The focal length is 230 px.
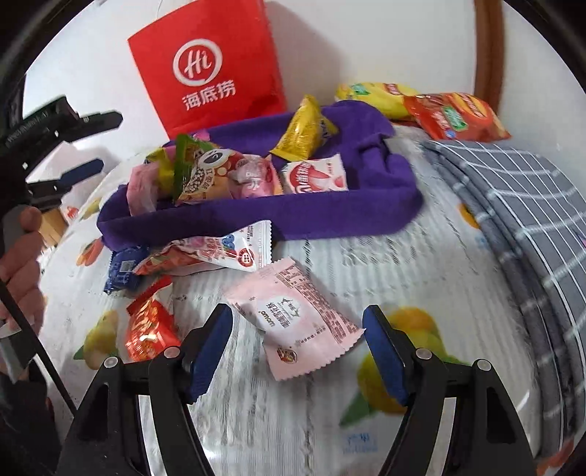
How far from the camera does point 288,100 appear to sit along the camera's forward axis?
39.0 cm

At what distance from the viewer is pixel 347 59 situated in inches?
12.44

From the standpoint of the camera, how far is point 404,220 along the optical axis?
15.3cm

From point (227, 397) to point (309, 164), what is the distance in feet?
0.636

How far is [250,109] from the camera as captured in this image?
0.311m

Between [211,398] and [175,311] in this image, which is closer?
[211,398]

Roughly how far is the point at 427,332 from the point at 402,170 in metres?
0.114

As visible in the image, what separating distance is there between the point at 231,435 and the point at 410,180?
193mm

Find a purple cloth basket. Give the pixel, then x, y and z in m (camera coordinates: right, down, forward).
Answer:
(329,220), at (0.022, -0.020, 0.154)

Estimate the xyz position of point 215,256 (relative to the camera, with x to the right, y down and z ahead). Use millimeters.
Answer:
(-60, 5, 157)

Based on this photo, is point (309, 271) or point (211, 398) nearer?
point (211, 398)

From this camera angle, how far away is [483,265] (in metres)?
0.126

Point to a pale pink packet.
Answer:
[297, 318]

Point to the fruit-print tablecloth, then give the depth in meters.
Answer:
(403, 264), 0.143 meters

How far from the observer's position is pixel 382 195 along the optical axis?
0.453 feet

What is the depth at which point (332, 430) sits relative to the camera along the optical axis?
8.5 cm

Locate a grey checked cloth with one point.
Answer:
[520,205]

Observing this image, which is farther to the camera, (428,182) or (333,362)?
(428,182)

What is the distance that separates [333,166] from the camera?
0.640 ft

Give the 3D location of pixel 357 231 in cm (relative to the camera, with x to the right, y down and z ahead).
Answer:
(4.3, -1.3, 15.8)

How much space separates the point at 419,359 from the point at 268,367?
8.3cm
